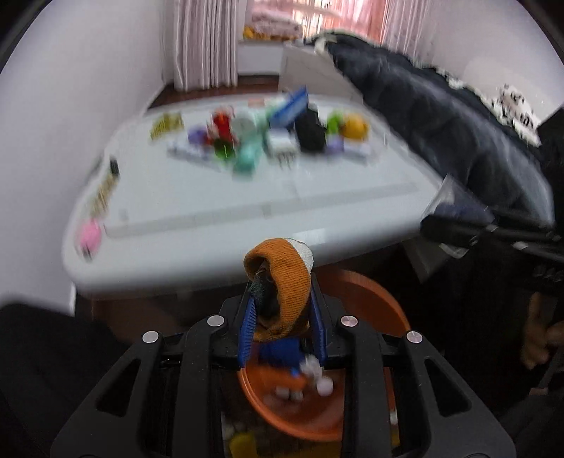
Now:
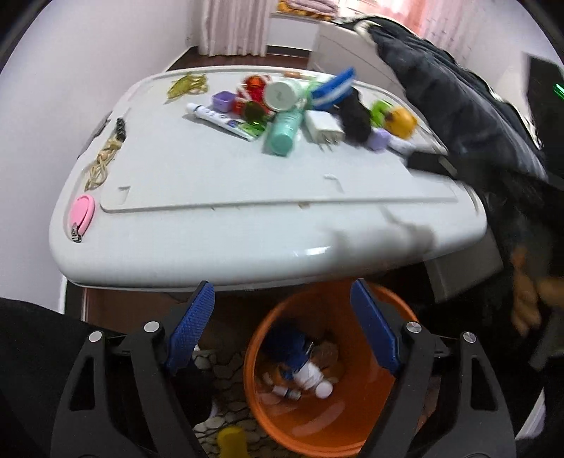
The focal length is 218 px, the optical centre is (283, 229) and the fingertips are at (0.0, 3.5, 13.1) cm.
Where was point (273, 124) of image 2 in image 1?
[239, 148]
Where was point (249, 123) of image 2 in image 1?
[219, 151]
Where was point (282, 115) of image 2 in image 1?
[245, 140]
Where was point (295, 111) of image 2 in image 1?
[256, 136]
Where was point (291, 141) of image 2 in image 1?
[253, 161]
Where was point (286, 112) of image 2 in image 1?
[249, 137]
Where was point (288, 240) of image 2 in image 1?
[255, 241]
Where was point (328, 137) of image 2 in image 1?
[285, 154]
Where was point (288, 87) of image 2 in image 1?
[249, 116]
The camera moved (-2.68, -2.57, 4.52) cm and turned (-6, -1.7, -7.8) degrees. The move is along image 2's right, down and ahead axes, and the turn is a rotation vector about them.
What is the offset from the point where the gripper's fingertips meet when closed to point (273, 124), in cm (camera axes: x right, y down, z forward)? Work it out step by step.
Match in image 1: (239, 148)
Lens distortion: too large to triangulate
Depth ≈ 24.1 cm
Right of the camera ≈ -1.2 cm
Down from the camera ≈ -12.6 cm
From the fingertips = (right, down, depth) - fingertips = (-1.2, -12.6, 24.1) - (0.0, 3.5, 13.1) = (-1.2, -16.1, 11.0) cm
Would closing now pinch that exact spot? no
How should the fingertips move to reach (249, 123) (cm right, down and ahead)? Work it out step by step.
Match in image 1: (219, 151)
Lens distortion: too large to triangulate
Depth ≈ 25.2 cm
Right of the camera ≈ -4.4 cm
Down from the camera ≈ -13.5 cm
From the fingertips = (right, down, depth) - fingertips = (-4.4, -13.5, 25.2) - (0.0, 3.5, 13.1) = (-4.4, -17.0, 12.1) cm
Would closing now pinch that exact spot? no
